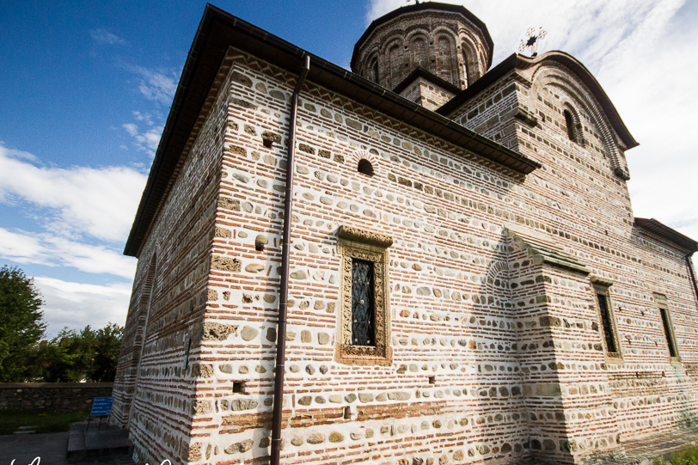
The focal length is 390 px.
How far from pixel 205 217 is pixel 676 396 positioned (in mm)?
11260

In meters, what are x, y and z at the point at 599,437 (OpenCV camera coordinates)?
(3.81, 3.10, 5.76)

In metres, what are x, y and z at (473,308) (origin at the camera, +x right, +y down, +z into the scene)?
(1.94, 1.17, 5.99)

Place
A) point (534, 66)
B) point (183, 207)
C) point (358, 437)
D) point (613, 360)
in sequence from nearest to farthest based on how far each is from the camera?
1. point (358, 437)
2. point (183, 207)
3. point (613, 360)
4. point (534, 66)

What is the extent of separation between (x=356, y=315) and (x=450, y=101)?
702 centimetres

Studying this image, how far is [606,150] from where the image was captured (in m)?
10.9

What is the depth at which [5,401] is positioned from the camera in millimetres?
13375

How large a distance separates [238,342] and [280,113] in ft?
9.33

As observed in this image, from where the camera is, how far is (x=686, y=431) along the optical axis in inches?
333

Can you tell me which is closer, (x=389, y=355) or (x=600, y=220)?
(x=389, y=355)

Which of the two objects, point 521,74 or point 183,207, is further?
point 521,74

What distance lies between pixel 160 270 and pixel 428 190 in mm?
5162

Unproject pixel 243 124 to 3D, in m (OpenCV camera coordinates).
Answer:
(-1.25, -1.30, 4.72)

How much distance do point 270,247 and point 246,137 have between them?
1.37 m

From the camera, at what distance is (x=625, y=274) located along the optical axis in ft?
30.5

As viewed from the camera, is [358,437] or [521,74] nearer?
[358,437]

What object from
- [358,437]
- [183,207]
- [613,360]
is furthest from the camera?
[613,360]

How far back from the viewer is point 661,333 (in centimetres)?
945

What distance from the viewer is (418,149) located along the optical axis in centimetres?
633

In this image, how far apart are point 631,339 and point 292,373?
8067 millimetres

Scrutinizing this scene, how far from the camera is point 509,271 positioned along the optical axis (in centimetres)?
672

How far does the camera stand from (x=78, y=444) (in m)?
6.73

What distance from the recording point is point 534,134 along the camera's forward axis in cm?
850
